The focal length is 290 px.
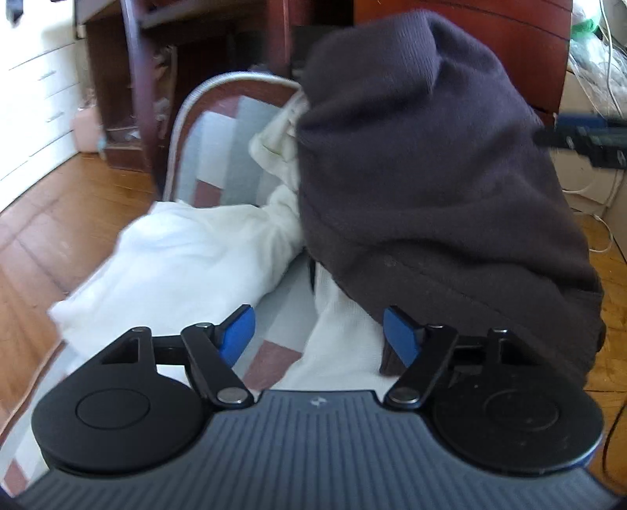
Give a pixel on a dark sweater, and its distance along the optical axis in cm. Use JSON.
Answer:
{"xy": [431, 188], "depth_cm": 23.8}

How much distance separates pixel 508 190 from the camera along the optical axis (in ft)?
0.702

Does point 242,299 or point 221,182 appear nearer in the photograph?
point 242,299

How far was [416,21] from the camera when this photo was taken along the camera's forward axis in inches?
8.85

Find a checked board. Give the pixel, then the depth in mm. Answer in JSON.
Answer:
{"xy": [218, 150], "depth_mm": 450}

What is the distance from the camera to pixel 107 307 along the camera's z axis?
1.077 feet

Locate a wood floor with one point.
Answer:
(58, 220)

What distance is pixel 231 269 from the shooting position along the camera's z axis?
38.5 cm

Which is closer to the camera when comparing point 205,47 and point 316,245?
point 316,245

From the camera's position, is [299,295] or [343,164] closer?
[343,164]

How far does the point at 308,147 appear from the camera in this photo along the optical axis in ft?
1.021

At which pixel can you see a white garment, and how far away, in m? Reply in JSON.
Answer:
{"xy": [188, 258], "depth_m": 0.380}

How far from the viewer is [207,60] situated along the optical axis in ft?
2.376

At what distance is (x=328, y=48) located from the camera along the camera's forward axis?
1.000ft

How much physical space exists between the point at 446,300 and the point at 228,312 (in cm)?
26.2

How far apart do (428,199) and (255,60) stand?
845mm

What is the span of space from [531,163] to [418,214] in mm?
141

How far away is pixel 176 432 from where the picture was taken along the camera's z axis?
4.8 centimetres

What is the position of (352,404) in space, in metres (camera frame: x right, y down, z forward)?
(0.008, 0.034, 0.061)

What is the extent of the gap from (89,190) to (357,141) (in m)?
0.935

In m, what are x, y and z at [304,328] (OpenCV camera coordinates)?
(-0.020, 0.098, 0.394)
